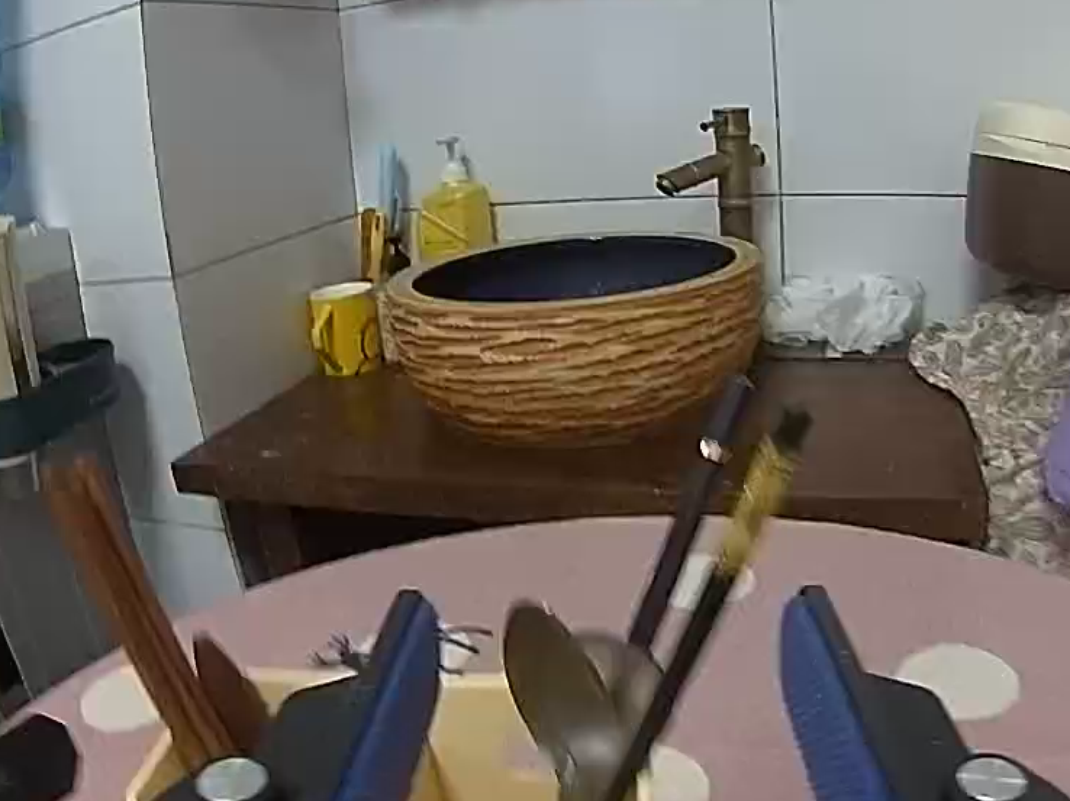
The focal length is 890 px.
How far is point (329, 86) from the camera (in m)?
1.128
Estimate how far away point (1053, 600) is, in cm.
50.5
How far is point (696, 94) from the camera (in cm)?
106.3
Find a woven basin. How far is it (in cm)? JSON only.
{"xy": [531, 341], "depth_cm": 74.4}
